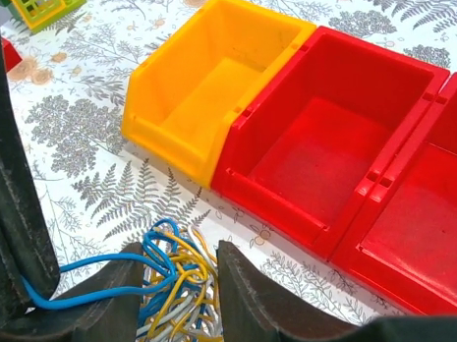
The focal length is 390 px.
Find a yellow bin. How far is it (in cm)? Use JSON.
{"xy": [203, 77], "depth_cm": 45.4}
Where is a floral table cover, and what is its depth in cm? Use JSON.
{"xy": [430, 11], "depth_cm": 44.5}
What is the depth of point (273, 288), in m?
0.096
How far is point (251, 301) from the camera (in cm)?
8.7
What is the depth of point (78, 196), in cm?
41.8
